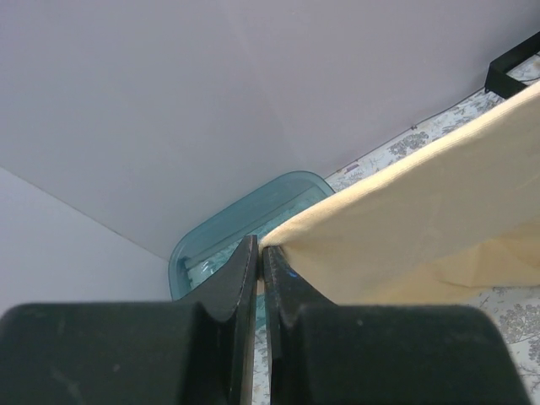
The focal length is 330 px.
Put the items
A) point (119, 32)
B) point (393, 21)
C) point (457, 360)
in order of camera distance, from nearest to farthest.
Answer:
1. point (457, 360)
2. point (119, 32)
3. point (393, 21)

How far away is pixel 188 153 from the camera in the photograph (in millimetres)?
568

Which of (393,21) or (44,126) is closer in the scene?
(44,126)

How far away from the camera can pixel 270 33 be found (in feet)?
1.54

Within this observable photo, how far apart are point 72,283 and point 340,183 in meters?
0.52

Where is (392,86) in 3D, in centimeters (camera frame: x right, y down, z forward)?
(24.2, -22.3, 61.5)

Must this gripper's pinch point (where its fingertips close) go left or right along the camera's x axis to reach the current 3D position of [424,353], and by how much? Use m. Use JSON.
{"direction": "right", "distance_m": 0.017}

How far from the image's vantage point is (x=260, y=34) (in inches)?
18.32

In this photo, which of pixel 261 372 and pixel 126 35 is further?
pixel 261 372

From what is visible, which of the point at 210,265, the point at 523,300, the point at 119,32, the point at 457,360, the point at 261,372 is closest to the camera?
the point at 457,360

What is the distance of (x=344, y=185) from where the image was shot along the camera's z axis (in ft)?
2.29

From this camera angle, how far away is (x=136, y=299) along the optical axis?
0.58 m

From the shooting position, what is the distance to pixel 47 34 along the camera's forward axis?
0.38 m

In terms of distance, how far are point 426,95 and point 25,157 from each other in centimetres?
71.4

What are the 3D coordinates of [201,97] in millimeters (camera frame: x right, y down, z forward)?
(-95, -165, 503)

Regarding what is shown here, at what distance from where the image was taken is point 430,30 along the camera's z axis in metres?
0.55

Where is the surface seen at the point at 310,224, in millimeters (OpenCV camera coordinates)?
(19, 7, 132)

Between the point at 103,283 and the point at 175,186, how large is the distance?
204 millimetres

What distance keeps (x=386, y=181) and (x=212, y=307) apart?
85 millimetres

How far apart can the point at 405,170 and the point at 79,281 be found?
0.50m

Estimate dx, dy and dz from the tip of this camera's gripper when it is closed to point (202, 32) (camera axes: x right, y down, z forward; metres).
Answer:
(-0.079, -0.249, 0.289)

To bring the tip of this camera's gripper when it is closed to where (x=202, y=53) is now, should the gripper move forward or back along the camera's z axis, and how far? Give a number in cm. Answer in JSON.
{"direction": "forward", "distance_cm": 30.8}

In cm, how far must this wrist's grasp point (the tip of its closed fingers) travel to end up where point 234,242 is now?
58.9

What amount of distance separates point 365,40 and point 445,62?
20.0 cm

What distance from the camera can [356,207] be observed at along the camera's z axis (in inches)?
5.20

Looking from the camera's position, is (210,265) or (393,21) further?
(210,265)

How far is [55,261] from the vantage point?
0.46 metres
